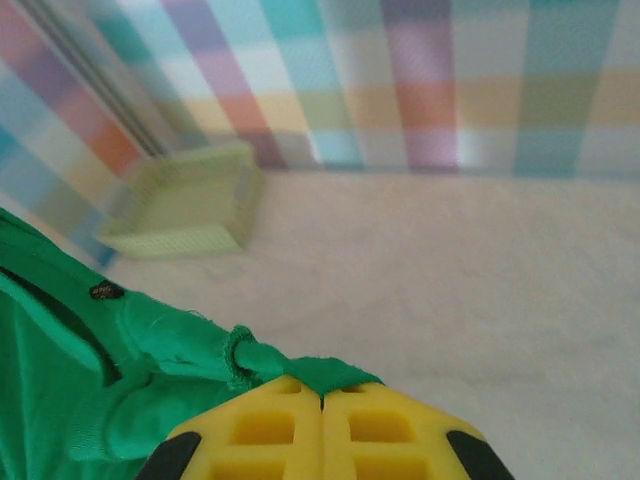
Operator: Can you tell how far pixel (451, 192) is from the camera (cm)? Reply in plain English.
Robot: Its depth is about 65.1 centimeters.
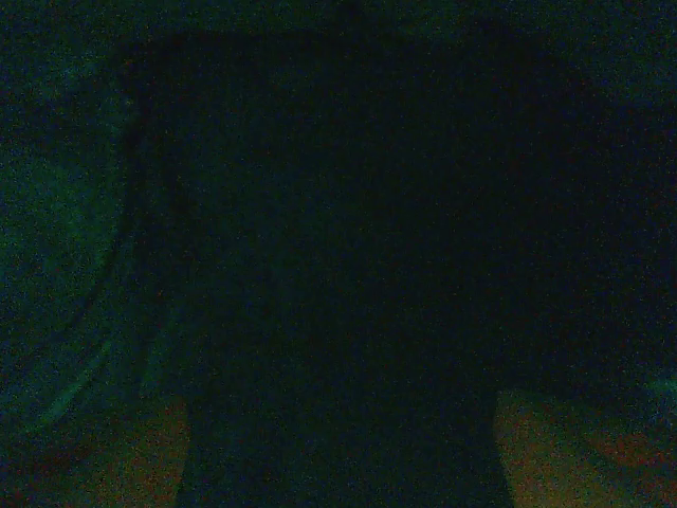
Operator: Can you tell how far pixel (97, 488) is from the camera (cm)? Reply in plain English.
Robot: Its depth is about 6.2 centimeters.
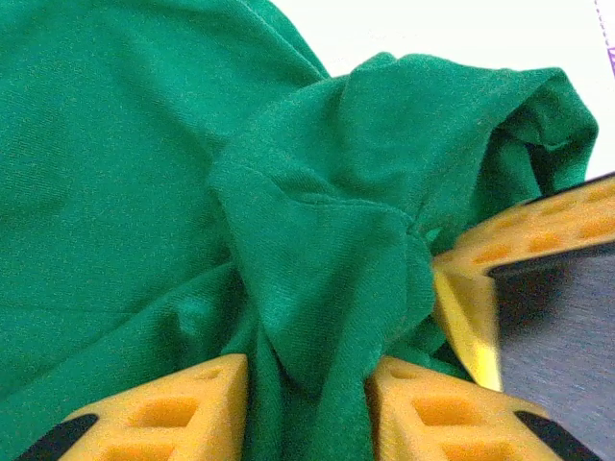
Operator: Can you tell how far pixel (71, 196) is from the camera (cm)? Reply in plain English.
Robot: Its depth is about 11.5 centimeters.
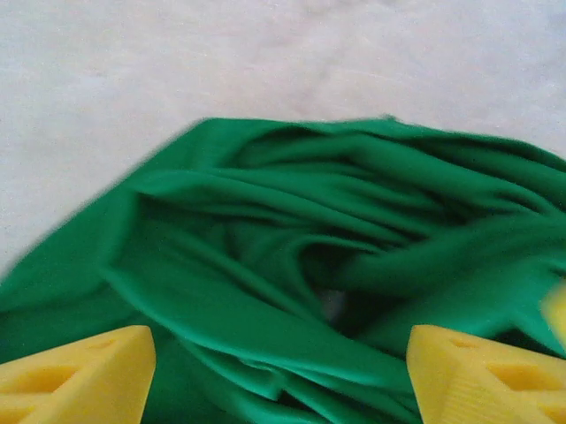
Operator: Can you tell how far pixel (271, 322) is from the camera (cm)? Reply in plain English.
Robot: Its depth is about 12.4 centimeters.
